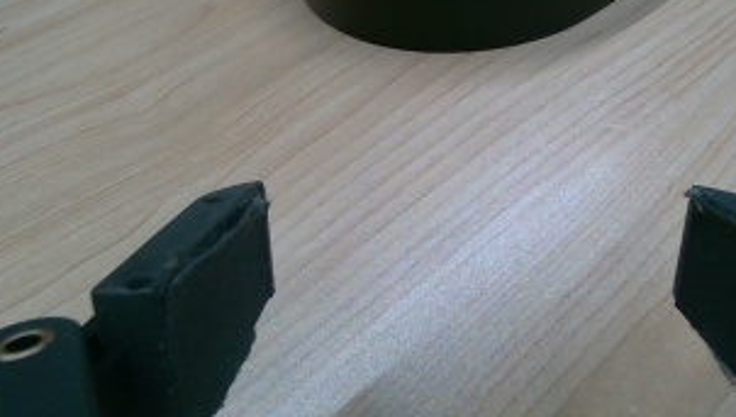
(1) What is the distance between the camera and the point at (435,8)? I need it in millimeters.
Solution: 178 millimeters
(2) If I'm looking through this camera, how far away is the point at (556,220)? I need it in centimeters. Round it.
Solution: 14 centimeters
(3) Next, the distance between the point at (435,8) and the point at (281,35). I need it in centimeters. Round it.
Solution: 7 centimeters
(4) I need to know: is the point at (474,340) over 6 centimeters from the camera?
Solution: yes
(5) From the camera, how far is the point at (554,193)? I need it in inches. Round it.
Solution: 6 inches
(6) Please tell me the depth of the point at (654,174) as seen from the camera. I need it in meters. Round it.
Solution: 0.14 meters
